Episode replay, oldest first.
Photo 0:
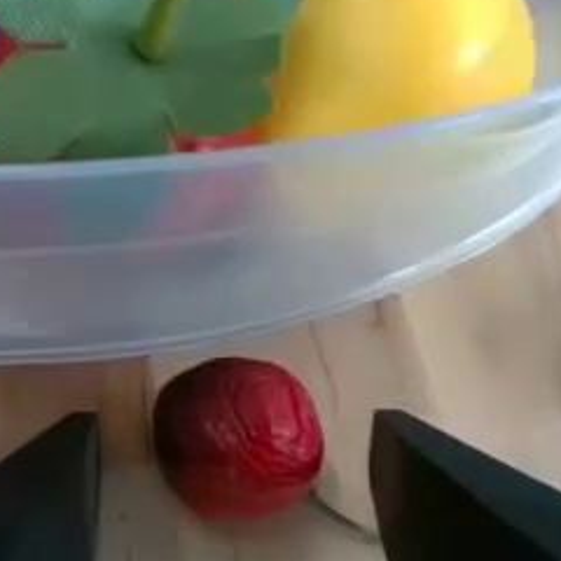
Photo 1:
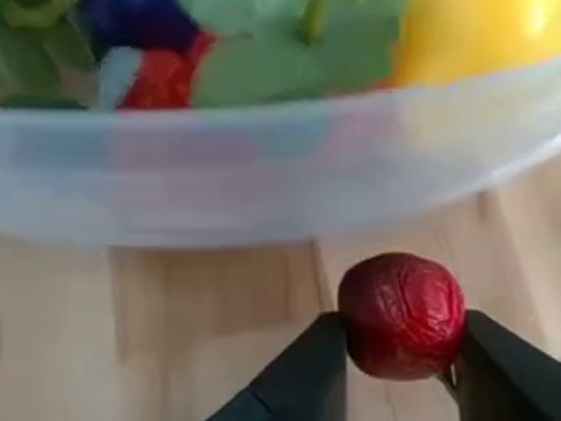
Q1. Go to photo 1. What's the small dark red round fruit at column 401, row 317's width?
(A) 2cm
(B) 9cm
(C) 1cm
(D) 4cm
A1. A

